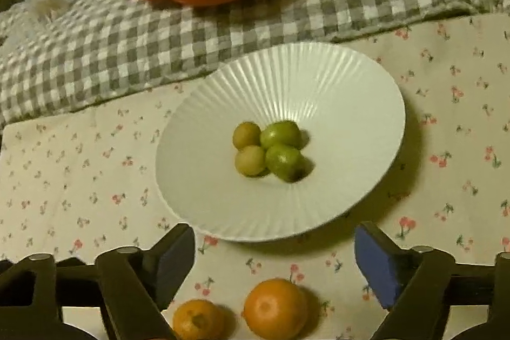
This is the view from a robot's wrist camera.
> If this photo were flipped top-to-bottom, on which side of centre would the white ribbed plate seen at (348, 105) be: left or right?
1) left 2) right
2
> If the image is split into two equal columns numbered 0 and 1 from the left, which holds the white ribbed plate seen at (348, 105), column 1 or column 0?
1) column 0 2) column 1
2
